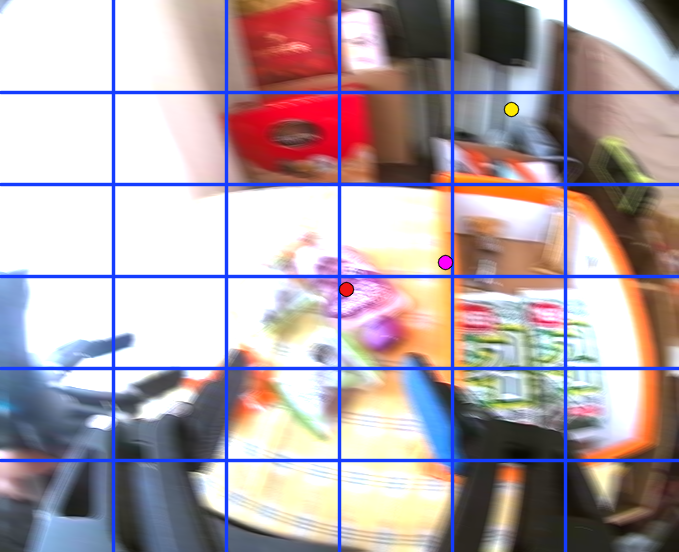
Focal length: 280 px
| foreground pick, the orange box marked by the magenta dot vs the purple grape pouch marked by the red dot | orange box |
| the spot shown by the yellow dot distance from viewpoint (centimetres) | 73.0 |
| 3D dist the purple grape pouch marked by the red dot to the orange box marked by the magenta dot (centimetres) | 9.7 |
